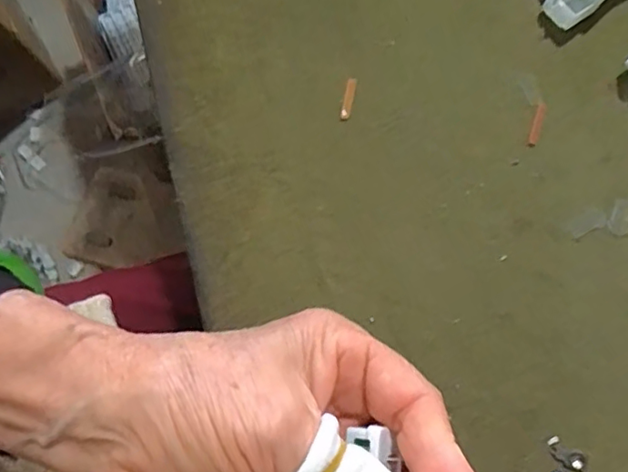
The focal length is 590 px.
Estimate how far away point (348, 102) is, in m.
0.28
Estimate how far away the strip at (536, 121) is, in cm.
27.3
